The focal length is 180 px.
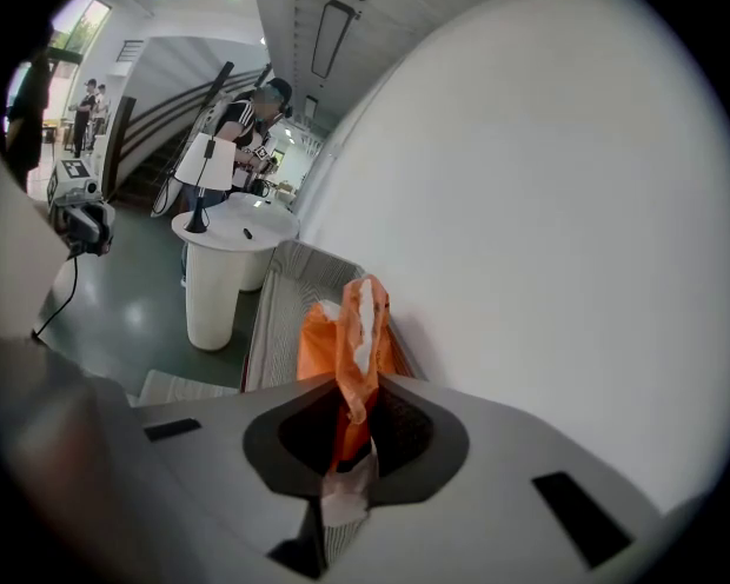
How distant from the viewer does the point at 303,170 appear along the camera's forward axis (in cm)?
415.8

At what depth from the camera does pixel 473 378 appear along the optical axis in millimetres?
108

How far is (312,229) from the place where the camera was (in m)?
0.762

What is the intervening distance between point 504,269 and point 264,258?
5.512 feet

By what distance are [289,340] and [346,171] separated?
669 millimetres

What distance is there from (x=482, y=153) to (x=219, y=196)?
1.242m

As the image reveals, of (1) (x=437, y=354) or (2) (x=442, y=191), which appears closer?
(1) (x=437, y=354)

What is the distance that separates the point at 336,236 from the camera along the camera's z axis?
44.5 cm

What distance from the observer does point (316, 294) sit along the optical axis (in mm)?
242

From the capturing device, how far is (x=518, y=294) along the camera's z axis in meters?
0.098

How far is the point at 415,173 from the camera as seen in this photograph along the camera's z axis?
0.763 ft

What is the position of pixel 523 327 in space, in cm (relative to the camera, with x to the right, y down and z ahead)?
(10.1, 2.4, 9.1)

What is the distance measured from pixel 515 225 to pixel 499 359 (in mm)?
100

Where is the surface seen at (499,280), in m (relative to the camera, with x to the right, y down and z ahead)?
(0.098, -0.008, 0.111)

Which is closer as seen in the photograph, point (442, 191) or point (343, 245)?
point (442, 191)

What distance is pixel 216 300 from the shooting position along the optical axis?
2.423ft

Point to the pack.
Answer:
(350, 346)

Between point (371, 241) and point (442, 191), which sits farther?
point (371, 241)
